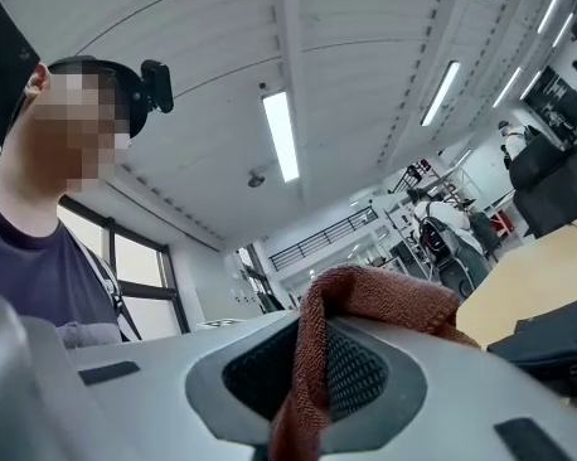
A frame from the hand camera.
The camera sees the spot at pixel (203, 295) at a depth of 242.5 cm.
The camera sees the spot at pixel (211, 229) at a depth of 328.4 cm.
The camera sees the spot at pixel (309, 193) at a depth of 348.0 cm.
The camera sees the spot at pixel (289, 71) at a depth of 136.5 cm.
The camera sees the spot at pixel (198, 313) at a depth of 219.2 cm.
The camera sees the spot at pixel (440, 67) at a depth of 158.1 cm.
